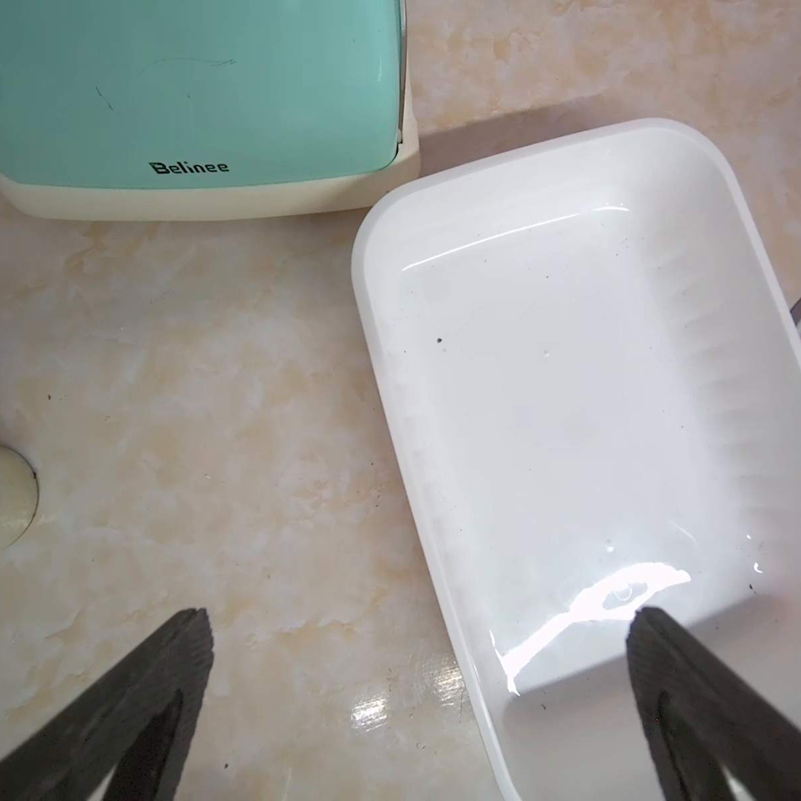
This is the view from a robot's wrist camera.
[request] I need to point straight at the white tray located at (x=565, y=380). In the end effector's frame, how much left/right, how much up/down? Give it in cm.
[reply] 11 centimeters to the right, 6 centimeters down
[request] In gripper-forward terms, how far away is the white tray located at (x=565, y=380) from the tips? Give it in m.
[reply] 0.23 meters
